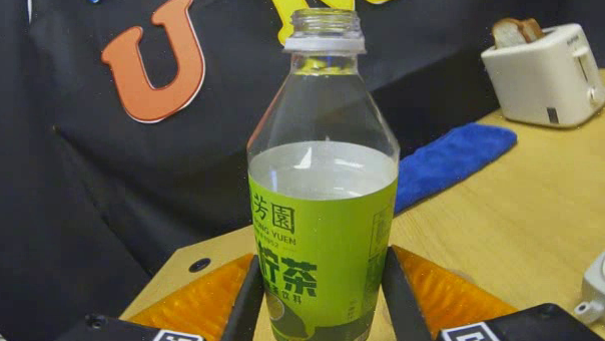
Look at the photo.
Please report the distance between the lens and pixel <366, 65>.
A. 0.53 meters
B. 0.26 meters
A

Of pixel <113, 169> and pixel <287, 219>, which lies nearer to the camera?
A. pixel <287, 219>
B. pixel <113, 169>
A

camera to pixel <565, 60> distance pls
A. 0.30 meters
B. 0.48 meters
A

What is the distance between the camera and pixel <100, 184>?
A. 0.74 meters
B. 1.04 meters
A

